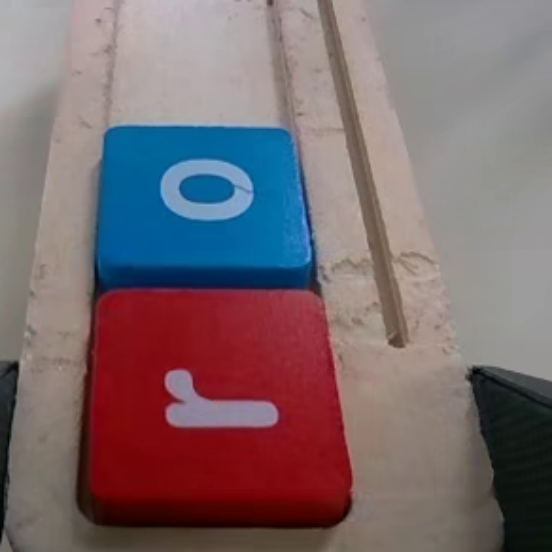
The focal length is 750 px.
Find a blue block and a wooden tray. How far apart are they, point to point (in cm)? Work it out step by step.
Blue block: pixel (203, 207), depth ≈ 10.6 cm
Wooden tray: pixel (220, 14), depth ≈ 14.8 cm
Offset in the image plane ≈ 4.7 cm
Depth offset = 14.8 - 10.6 = 4.2 cm
Total distance = √(offset in the image plane² + depth offset²) = √(4.7² + 4.2²) = 6.3 cm
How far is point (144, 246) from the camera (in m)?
0.100
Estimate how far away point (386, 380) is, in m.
0.097
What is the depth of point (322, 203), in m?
0.115
